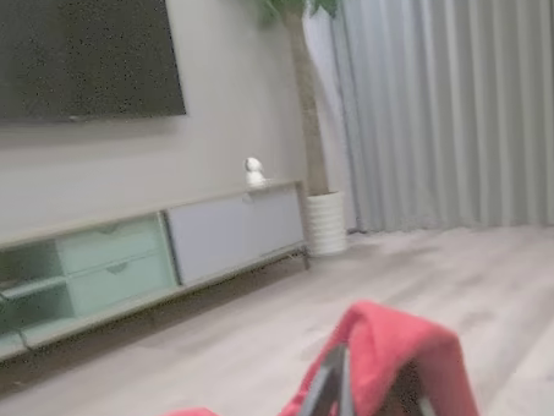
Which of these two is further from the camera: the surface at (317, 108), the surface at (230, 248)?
the surface at (317, 108)
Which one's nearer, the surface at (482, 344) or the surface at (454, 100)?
the surface at (482, 344)
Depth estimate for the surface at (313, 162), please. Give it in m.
3.69 m
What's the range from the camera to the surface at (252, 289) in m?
3.04 m
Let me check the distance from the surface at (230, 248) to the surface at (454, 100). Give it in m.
1.88 m
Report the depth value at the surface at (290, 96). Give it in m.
3.77 m
